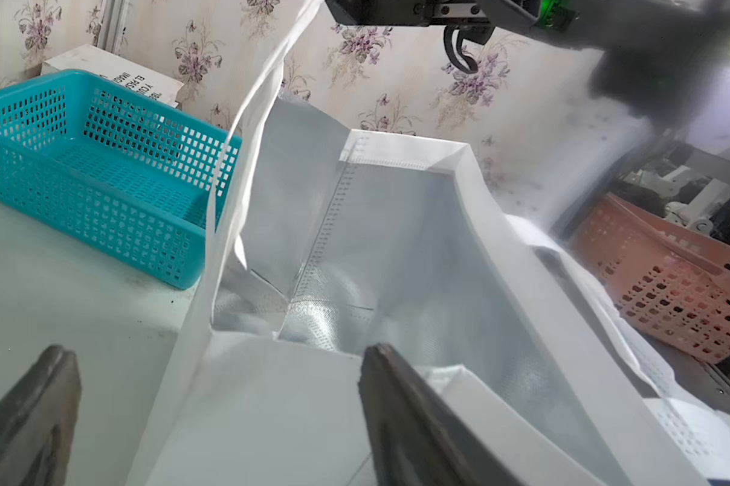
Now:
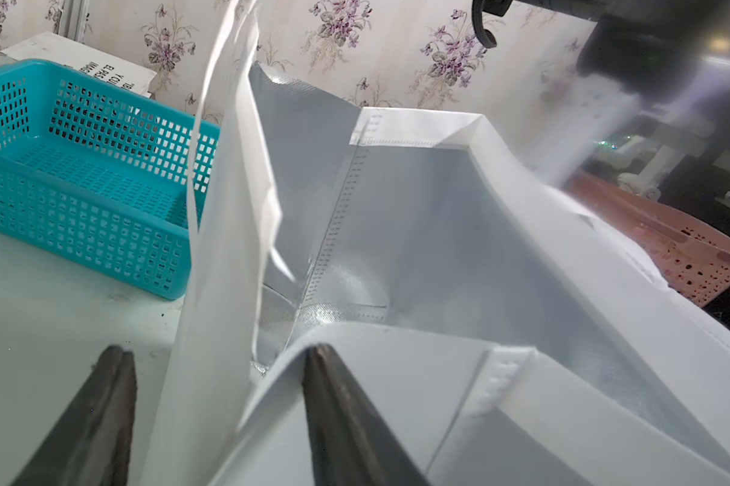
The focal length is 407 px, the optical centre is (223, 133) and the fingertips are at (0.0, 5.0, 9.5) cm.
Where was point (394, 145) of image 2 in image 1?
[382, 165]
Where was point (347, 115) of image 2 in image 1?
[338, 134]
